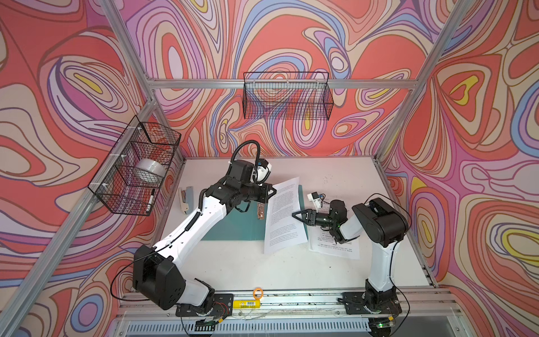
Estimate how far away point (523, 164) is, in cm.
54.8
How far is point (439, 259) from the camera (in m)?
0.83
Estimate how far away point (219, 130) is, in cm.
113.5
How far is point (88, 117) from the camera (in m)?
0.64
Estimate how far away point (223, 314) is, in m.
0.72
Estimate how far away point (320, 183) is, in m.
1.12
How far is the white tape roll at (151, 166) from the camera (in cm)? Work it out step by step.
Edges: (136, 160), (166, 171)
Real size ≈ 11.8 cm
Size in the image = √((166 − 136)² + (171 − 160)²) = 32 px
Focal length ≈ 210 px
Depth = focal length × real size / size in the image = 210 × 11.8 / 32 = 77.4 cm
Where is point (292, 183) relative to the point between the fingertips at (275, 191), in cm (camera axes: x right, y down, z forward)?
7.7, -2.8, 10.8
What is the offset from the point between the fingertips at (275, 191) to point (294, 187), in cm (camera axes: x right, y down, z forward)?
8.4, -1.2, 11.4
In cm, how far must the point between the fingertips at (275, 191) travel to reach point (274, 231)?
18.6
